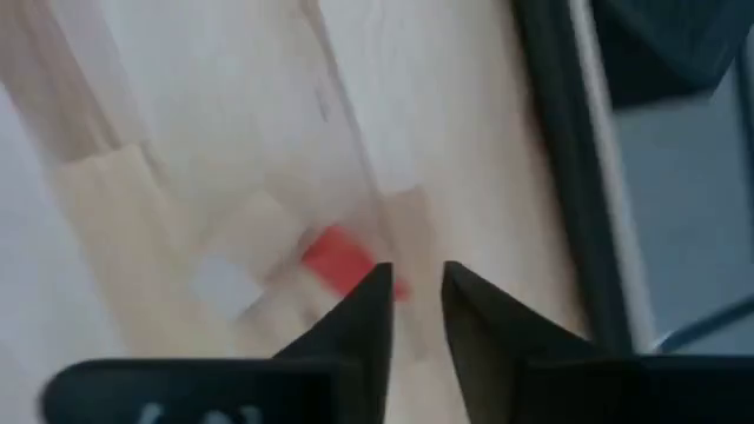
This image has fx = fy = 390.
Along the approach axis, how far is the red block at pixel [337, 259] ahead of the jaws? (in cm) No need to be exact. Leave out the unit.
=> 7
Determine the left-right offset of the red block at pixel [337, 259] from the fingertips. (in cm) No need to be exact.
=> 3 left
